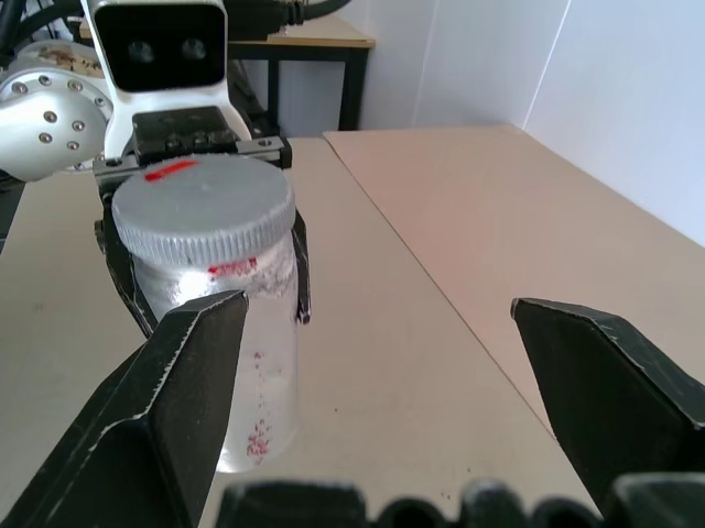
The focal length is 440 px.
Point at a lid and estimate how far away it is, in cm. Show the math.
Location: (209, 209)
Edge pixels: (112, 210), (294, 210)
Apparent size = 294 - 112 = 182 px
Real size ≈ 5.0 cm
Distance from the camera = focal length * real size / apparent size = 440 * 5.0 / 182 = 12.1 cm
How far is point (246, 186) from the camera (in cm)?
13.0
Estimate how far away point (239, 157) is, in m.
0.146
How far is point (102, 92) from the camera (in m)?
0.219
